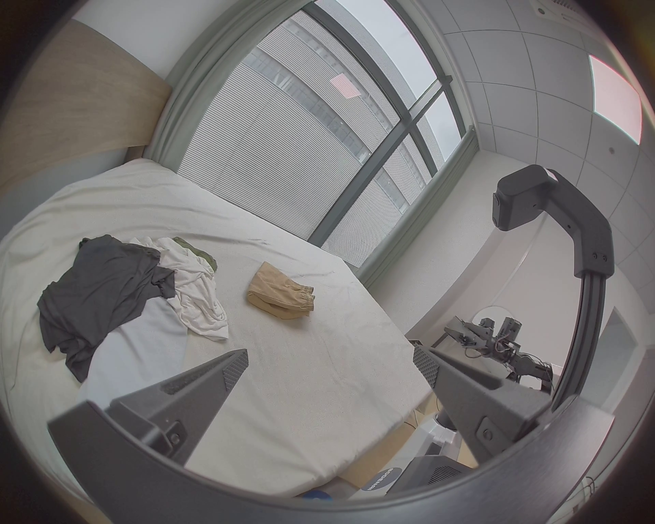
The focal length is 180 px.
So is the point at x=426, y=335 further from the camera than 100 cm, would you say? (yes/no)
yes

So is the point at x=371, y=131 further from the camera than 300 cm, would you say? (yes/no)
no

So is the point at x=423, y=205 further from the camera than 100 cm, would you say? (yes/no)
yes

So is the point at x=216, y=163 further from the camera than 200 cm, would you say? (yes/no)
no

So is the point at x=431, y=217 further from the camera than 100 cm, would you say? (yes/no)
yes

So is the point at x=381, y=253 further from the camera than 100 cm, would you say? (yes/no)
yes

